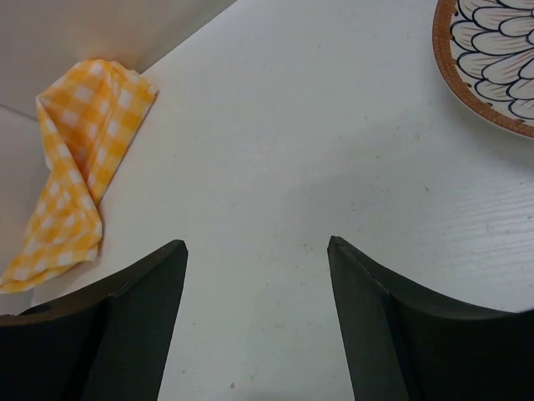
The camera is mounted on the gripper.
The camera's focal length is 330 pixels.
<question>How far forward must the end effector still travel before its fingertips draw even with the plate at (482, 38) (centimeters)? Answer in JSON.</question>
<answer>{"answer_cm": 15.5}</answer>
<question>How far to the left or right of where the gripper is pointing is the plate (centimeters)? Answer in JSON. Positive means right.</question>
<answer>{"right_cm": 15.7}</answer>
